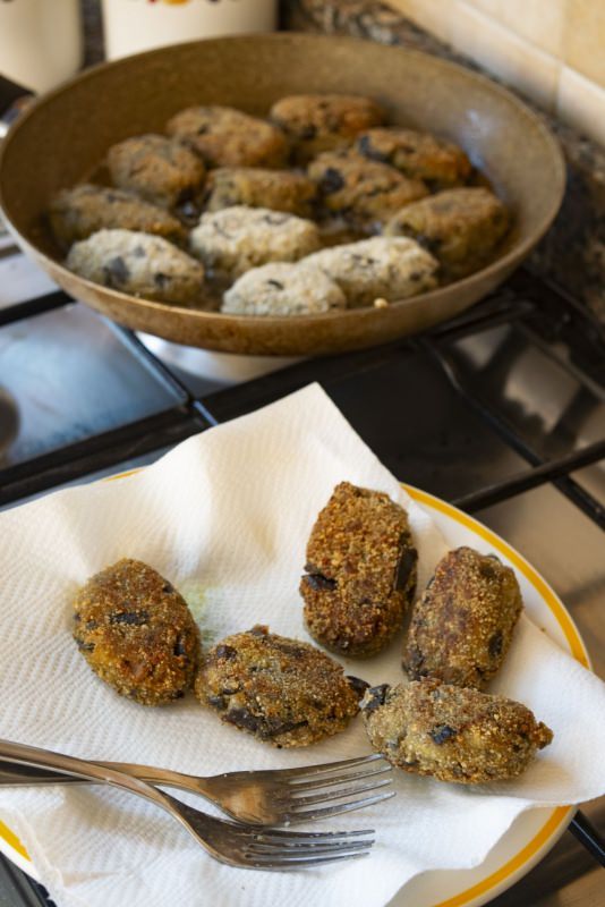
Depth of the golden brown fritter at pixel 452,732 from the viewer? [centimetres] A rough figure will do. Format: JSON -> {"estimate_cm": 64}
Based on this photo, what's the distance between the point at 281,491 and the golden brown fritter at pixel 452,732? [centimetres] A rough figure will do. Format: JSON -> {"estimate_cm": 18}
Report the point-to-point distance between the point at 329,644 and the point at 308,440. [centimetres] A rough figure will do. Format: JSON -> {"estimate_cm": 12}
Say the depth of the point at 181,519. [centimetres] A rough figure will do. Format: JSON -> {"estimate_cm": 76}
please estimate depth for the point at 281,491
[centimetres] A rough figure will do. Format: JSON -> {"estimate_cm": 78}
